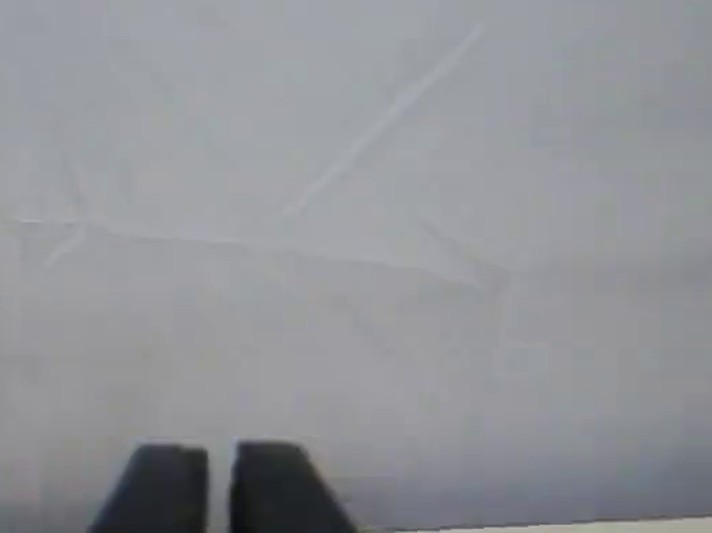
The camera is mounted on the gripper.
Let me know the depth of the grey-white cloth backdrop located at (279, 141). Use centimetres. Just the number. 68.7
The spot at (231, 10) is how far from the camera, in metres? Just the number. 0.666
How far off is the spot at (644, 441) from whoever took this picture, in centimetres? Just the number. 73.8
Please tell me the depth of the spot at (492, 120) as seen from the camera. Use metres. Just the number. 0.687
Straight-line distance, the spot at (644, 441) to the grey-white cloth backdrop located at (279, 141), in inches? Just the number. 10.7
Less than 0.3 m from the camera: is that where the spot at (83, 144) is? no
